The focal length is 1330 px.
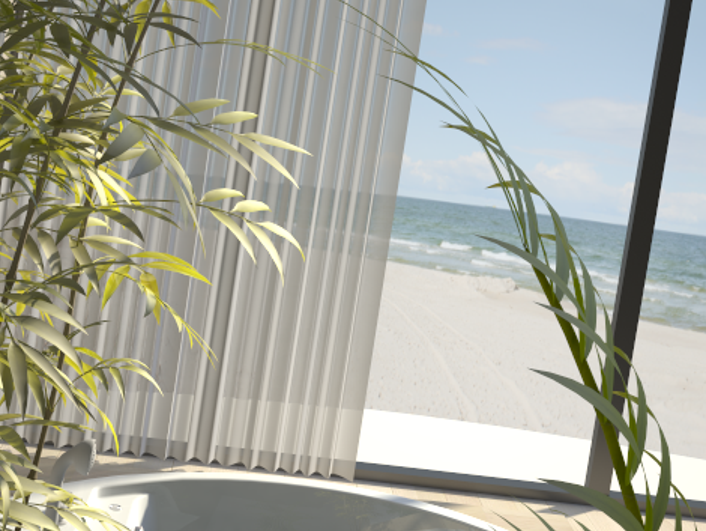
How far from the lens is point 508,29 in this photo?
47.3 ft

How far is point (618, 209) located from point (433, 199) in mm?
2063

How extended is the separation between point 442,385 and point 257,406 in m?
10.9

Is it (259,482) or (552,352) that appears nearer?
(259,482)

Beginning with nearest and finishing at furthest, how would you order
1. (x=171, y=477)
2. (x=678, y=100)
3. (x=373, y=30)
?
1. (x=171, y=477)
2. (x=373, y=30)
3. (x=678, y=100)

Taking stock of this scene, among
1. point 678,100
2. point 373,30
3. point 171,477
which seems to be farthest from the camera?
point 678,100

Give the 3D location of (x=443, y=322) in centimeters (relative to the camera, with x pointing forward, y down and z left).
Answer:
(1487, 64, -102)

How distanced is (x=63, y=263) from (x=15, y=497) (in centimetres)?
248

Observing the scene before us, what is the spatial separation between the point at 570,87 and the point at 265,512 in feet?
37.3

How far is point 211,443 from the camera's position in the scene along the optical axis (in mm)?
4247

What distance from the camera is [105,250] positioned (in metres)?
1.79

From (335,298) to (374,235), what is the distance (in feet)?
0.77

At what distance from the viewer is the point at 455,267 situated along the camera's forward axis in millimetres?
14783

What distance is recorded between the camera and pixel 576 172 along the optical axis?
47.9 feet

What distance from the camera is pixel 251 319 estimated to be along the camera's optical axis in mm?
4215

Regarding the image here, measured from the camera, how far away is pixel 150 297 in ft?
5.73

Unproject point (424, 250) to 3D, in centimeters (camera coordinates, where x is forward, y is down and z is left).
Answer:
(1475, -17, -80)

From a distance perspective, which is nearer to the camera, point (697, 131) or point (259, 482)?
point (259, 482)

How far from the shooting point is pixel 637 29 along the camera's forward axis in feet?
47.1

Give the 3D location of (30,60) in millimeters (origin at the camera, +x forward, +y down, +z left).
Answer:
(1812, -275, 430)

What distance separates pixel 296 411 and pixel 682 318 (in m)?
11.1

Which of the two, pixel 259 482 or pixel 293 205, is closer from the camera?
pixel 259 482

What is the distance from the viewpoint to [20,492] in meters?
1.76
